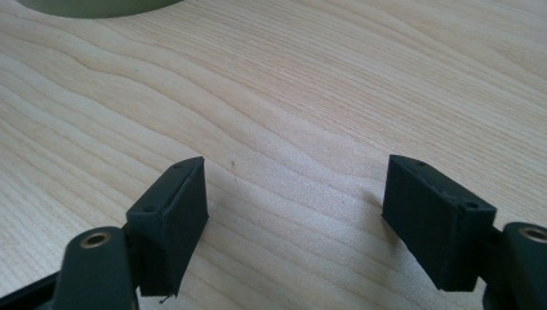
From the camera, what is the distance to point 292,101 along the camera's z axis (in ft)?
0.437

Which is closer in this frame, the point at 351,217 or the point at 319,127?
the point at 351,217

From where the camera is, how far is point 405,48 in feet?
0.499

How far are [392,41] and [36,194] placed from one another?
0.183m

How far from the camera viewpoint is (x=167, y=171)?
0.082 m

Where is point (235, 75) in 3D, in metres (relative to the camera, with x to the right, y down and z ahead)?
(-0.019, -0.040, 0.141)

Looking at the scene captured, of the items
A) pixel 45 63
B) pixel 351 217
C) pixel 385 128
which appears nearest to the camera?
pixel 351 217

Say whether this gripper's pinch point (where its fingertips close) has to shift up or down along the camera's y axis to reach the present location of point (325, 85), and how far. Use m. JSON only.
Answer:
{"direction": "up", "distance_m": 0.041}

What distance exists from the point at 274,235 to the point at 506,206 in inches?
3.55

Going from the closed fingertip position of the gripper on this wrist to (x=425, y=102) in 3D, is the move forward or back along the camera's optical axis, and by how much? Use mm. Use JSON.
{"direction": "forward", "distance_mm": 21}

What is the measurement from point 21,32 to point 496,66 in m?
0.260

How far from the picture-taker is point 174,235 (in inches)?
2.58

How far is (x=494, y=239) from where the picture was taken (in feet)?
0.207

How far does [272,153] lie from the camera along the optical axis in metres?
0.119

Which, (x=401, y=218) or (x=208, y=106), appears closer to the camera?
(x=401, y=218)

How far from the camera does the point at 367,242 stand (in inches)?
3.95

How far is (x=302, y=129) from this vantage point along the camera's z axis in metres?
0.125

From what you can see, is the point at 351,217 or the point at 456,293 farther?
the point at 351,217

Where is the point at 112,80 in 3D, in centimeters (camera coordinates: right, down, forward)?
(-8.0, -3.7, 13.9)

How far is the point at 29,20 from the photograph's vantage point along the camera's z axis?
0.163 meters

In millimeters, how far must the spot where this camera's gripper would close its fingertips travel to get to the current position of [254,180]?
16

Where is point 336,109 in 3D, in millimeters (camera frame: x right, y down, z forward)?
(29, -21, 131)

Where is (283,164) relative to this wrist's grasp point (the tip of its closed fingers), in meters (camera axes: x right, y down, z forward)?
(-0.005, -0.003, 0.004)

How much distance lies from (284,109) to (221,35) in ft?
0.206

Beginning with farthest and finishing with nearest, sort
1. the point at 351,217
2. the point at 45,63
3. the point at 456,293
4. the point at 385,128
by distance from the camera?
the point at 45,63 → the point at 385,128 → the point at 351,217 → the point at 456,293

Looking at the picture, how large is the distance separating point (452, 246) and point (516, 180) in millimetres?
77
